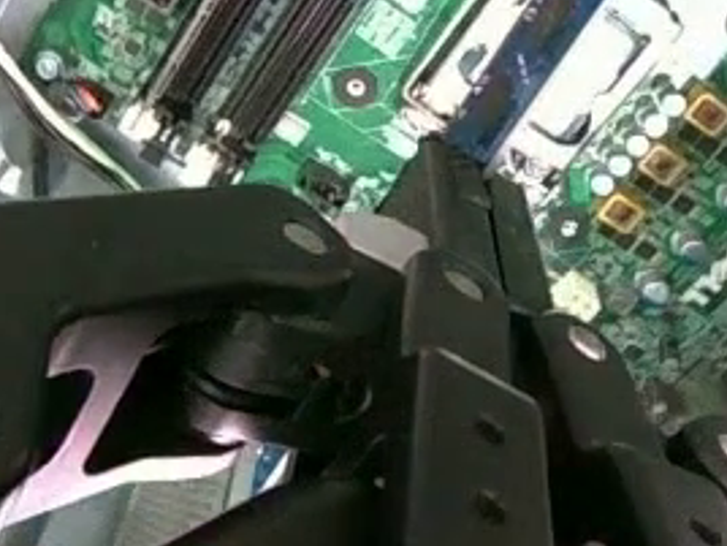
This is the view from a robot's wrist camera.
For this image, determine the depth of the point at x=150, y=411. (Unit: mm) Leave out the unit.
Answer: 112
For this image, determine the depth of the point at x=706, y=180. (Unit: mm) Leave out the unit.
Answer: 306
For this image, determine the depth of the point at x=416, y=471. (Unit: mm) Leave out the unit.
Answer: 84
